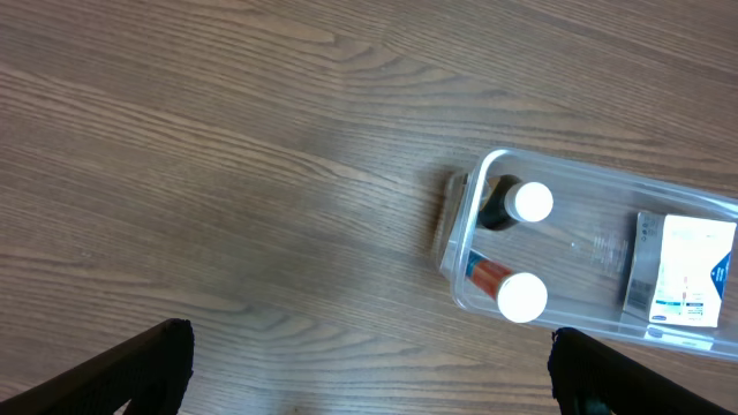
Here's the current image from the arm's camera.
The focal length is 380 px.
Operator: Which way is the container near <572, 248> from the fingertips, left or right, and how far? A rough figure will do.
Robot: right by 8 inches
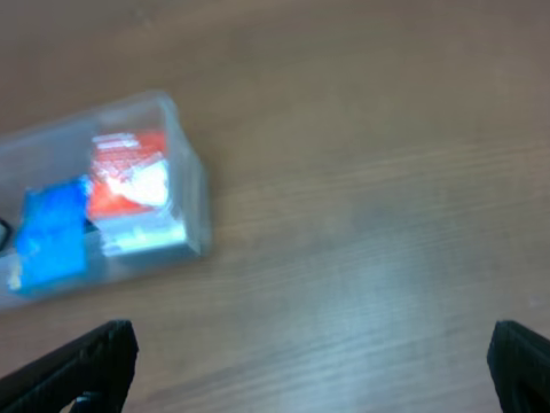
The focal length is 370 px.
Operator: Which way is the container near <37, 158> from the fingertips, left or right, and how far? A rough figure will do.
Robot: left by 11 inches
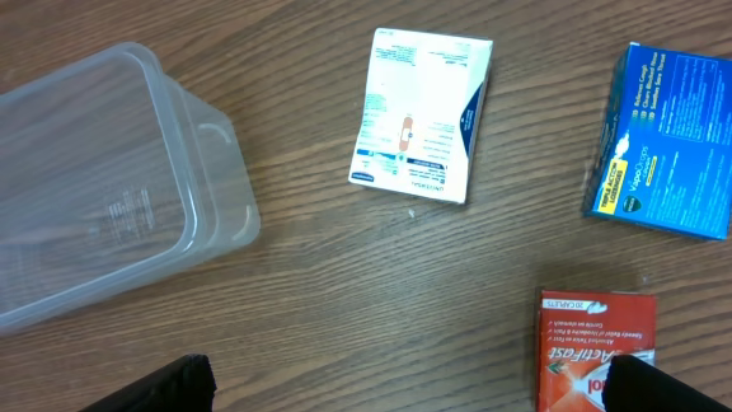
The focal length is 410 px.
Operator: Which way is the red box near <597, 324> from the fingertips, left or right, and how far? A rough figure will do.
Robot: right by 5 inches
